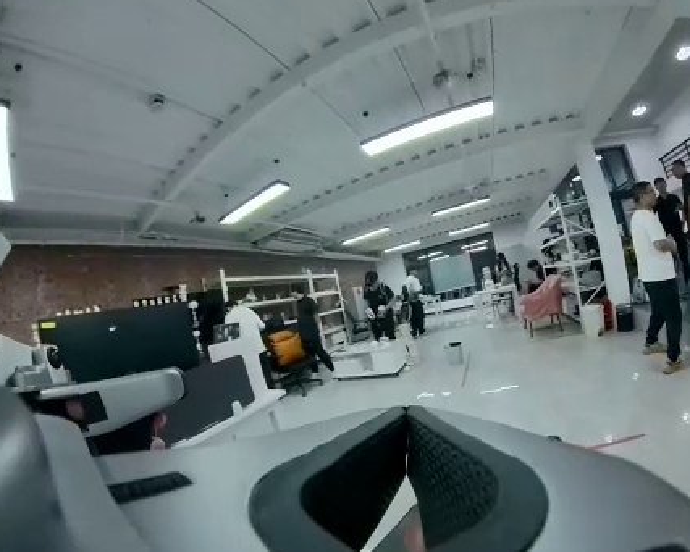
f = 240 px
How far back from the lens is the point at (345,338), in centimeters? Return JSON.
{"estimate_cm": 506}

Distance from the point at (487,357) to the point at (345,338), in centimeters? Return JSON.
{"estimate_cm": 298}

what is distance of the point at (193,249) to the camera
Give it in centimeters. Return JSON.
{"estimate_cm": 388}

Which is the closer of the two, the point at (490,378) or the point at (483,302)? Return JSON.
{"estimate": "point at (490,378)"}

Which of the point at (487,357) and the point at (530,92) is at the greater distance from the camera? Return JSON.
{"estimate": "point at (487,357)"}

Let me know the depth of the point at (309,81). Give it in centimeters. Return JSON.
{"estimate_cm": 151}

